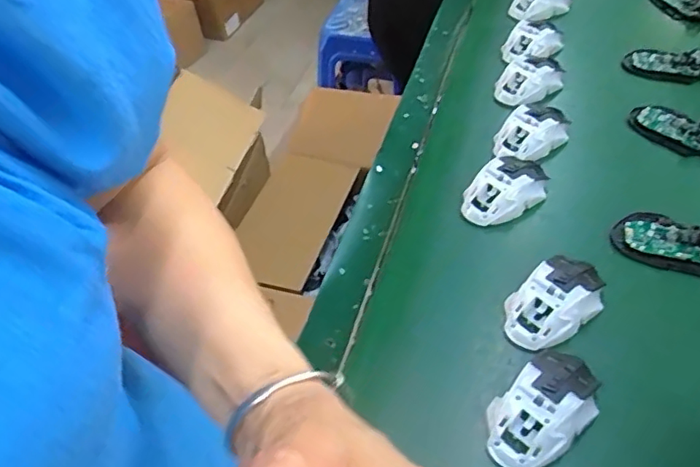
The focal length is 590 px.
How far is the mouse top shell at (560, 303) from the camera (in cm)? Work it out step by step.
Endpoints: (509, 341), (594, 267)
Actual size ≈ 10.9 cm
Apparent size = √((594 - 509)² + (341 - 267)²) = 113 px
Depth = focal length · actual size / apparent size = 590 · 10.9 / 113 = 56.9 cm
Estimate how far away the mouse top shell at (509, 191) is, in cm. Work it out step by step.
Endpoints: (462, 194), (546, 193)
Actual size ≈ 9.7 cm
Apparent size = √((546 - 462)² + (194 - 193)²) = 84 px
Depth = focal length · actual size / apparent size = 590 · 9.7 / 84 = 68.1 cm
